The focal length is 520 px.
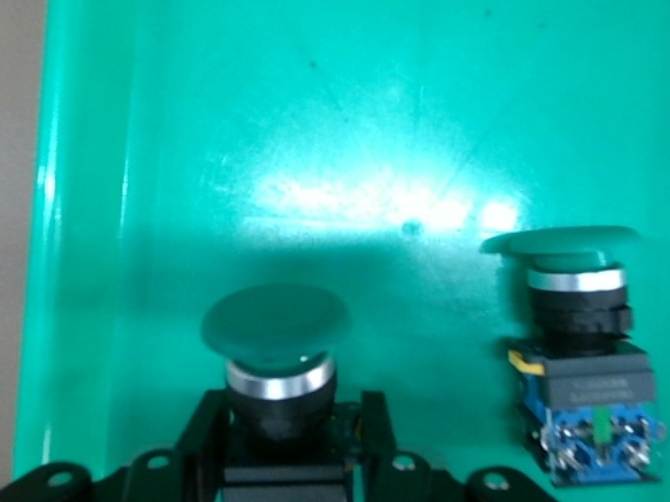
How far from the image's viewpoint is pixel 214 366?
0.192 meters

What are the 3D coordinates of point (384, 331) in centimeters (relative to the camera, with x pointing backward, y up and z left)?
(-19.0, -2.9, -1.8)

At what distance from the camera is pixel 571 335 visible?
0.166 metres

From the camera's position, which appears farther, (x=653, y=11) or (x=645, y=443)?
(x=653, y=11)

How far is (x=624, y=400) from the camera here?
160mm

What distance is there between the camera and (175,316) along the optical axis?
0.628ft

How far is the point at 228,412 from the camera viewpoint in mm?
154

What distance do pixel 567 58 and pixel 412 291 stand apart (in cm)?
10.1

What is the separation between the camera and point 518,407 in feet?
0.598

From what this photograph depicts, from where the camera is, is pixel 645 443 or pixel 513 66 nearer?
pixel 645 443

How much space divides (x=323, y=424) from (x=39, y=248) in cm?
10.5

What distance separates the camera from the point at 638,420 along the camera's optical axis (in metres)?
0.161

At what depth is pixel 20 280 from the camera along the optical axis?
0.630 feet

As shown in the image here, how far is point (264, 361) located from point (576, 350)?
10.0cm

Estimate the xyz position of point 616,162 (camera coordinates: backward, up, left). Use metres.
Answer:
(-0.186, 0.032, -0.102)

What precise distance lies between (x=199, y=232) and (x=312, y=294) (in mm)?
60

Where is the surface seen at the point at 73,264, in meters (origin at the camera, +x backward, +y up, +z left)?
(-0.175, -0.005, 0.089)

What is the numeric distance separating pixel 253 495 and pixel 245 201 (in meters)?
0.100

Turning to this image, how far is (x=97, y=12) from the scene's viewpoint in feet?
0.578

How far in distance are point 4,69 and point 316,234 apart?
0.133m
